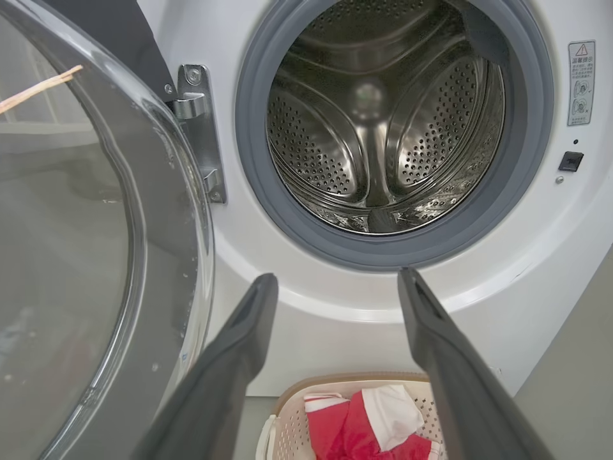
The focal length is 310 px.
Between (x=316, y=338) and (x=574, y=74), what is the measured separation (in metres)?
0.44

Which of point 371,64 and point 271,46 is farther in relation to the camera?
point 371,64

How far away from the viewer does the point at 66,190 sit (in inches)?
7.74

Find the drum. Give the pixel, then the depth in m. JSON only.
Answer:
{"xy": [378, 121], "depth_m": 0.629}

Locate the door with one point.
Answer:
[149,191]

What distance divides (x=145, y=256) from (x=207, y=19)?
20.9 centimetres

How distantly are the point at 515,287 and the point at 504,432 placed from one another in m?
0.41

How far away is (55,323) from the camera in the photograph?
0.682 feet

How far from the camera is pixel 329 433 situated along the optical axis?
0.41 m

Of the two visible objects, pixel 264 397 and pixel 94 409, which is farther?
pixel 264 397

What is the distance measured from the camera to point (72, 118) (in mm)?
186

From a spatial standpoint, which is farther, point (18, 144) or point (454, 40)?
point (454, 40)

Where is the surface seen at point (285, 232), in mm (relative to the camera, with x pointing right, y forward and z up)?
(-25, 388, -4)

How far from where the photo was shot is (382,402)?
402mm

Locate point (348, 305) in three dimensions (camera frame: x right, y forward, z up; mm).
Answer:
(60, 439, -107)

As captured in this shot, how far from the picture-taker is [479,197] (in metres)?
0.38

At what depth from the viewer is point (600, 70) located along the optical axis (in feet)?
0.84

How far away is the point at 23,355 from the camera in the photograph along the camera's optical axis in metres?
0.19

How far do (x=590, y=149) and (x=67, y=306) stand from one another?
485 millimetres
